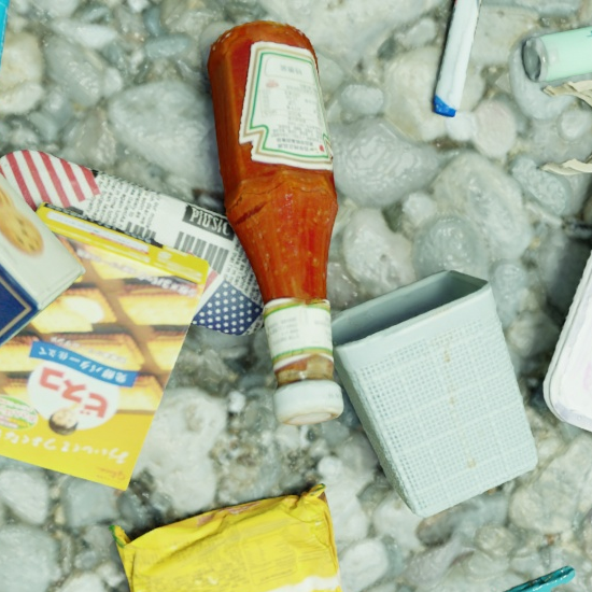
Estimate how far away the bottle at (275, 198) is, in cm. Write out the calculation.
Endpoints: (257, 20), (308, 424)
Real size ≈ 20.9 cm
Size in the image = √((308 - 257)² + (424 - 20)²) = 407 px
Focal length ≈ 990 px
Distance = focal length · real size / size in the image = 990 · 20.9 / 407 = 50.8 cm
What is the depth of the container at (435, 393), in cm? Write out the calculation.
Endpoints: (399, 289), (481, 494)
Real size ≈ 12.6 cm
Size in the image = √((481 - 399)² + (494 - 289)²) = 221 px
Distance = focal length · real size / size in the image = 990 · 12.6 / 221 = 56.4 cm
